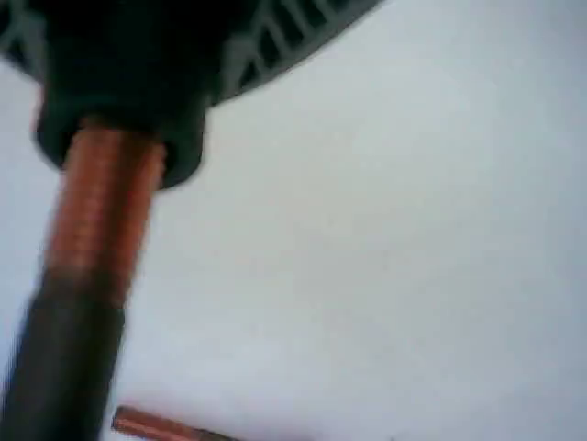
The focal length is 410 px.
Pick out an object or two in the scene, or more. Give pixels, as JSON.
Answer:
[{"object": "threaded shaft", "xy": [101, 211]}, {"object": "black sleeve", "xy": [64, 367]}]

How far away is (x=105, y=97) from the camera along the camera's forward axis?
0.057m
